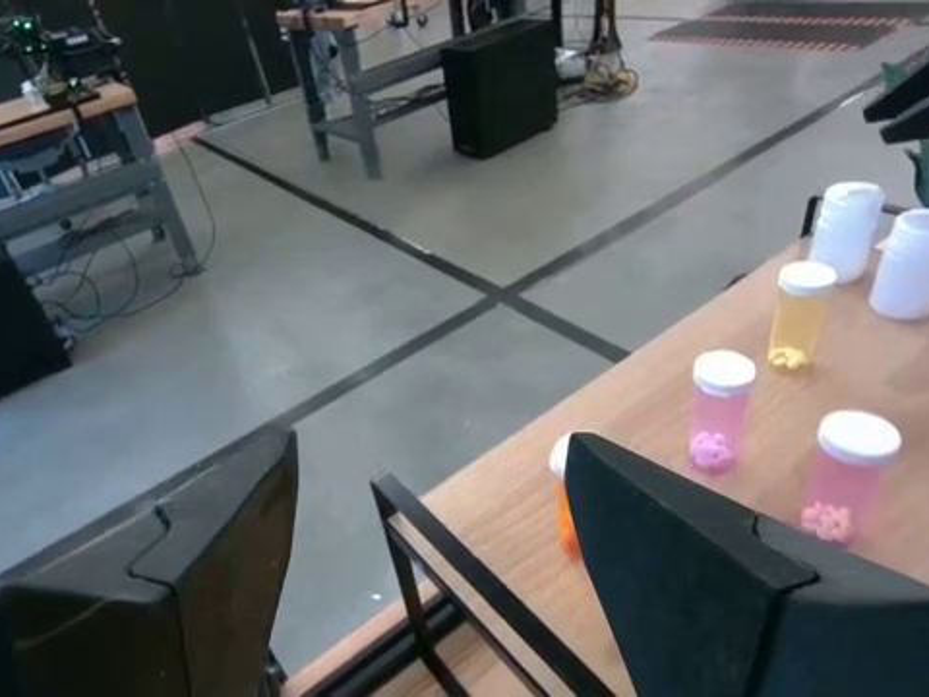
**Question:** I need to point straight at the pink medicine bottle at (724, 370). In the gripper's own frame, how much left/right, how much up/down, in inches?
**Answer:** 5.9 to the right and 2.1 down

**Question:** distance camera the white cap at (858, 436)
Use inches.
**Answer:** 9.8

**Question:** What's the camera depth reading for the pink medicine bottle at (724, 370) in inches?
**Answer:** 11.6

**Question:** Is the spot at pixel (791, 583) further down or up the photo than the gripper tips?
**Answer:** down

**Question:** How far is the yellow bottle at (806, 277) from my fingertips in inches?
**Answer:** 12.9

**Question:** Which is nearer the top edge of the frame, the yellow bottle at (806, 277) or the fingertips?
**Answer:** the yellow bottle at (806, 277)

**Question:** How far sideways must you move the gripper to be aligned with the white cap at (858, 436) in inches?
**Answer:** 7.0 to the right

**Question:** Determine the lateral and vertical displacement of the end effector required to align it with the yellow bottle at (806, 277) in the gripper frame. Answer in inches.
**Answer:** 8.7 to the right and 0.9 down

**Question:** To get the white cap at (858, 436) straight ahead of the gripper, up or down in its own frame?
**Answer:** down

